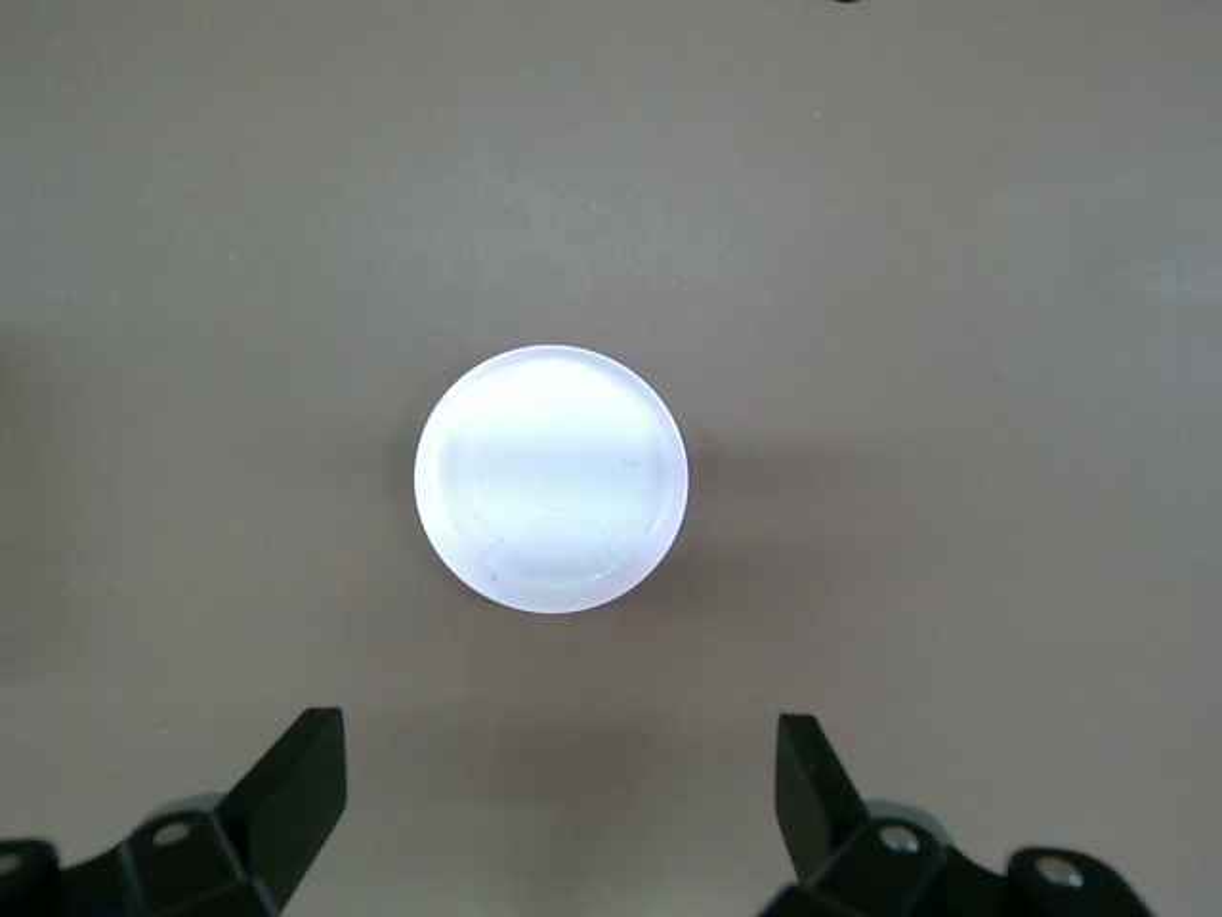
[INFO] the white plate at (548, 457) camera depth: 51 centimetres
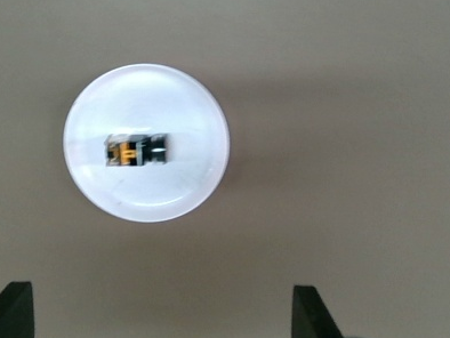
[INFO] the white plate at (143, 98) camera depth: 50 centimetres
